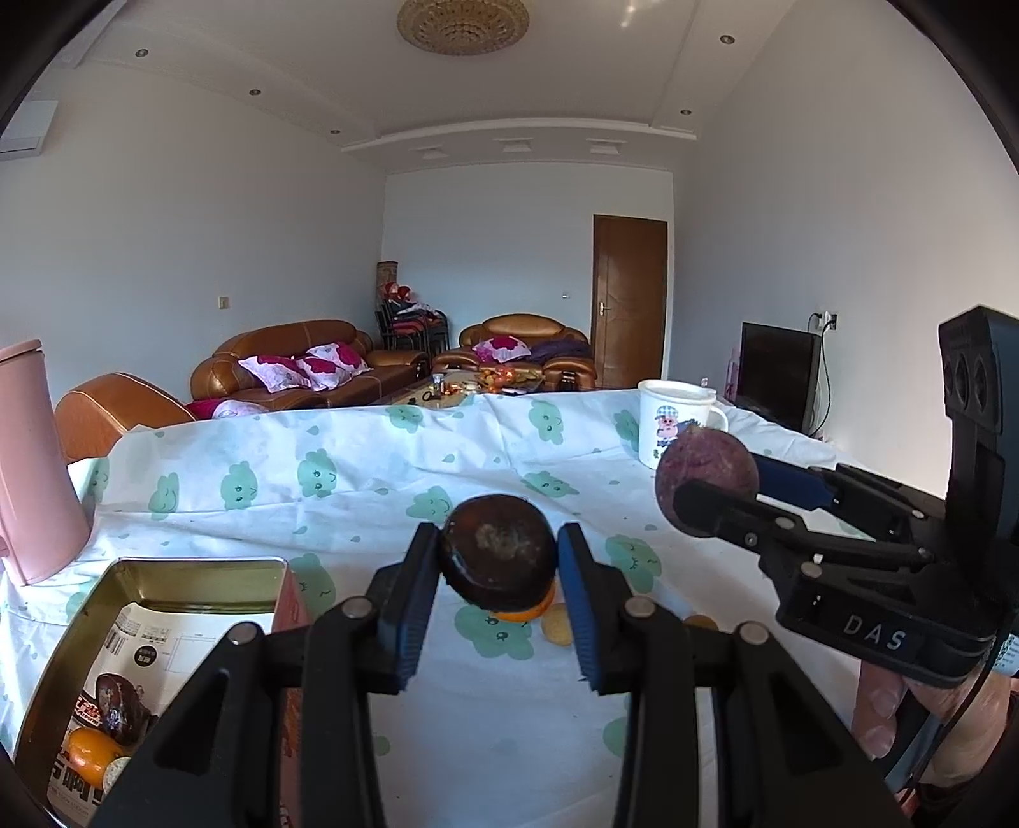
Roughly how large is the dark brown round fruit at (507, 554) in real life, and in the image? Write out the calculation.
Actual span: about 3.4 cm
Edges: (439, 554), (555, 554)
Apparent span = 555 - 439 = 116 px
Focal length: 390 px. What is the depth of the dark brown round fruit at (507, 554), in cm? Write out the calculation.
Depth = focal length * actual span / apparent span = 390 * 3.4 / 116 = 11.4 cm
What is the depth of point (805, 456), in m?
0.356
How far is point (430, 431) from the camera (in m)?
0.433
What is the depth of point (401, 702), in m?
0.159
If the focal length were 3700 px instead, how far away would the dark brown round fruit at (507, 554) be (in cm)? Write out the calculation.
Depth = focal length * actual span / apparent span = 3700 * 3.4 / 116 = 108.4 cm
